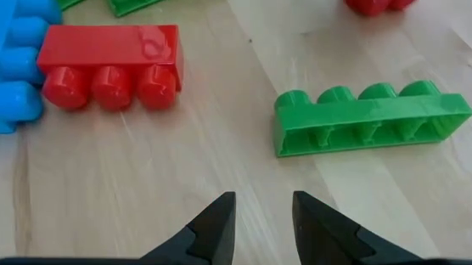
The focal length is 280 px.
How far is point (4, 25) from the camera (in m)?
0.201
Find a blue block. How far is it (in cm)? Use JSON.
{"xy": [7, 24], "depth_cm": 20.2}
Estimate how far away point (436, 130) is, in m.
0.194
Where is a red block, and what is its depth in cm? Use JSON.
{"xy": [115, 63], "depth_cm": 18.8}
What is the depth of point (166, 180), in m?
0.185
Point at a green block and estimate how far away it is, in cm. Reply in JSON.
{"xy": [384, 119], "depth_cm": 17.5}
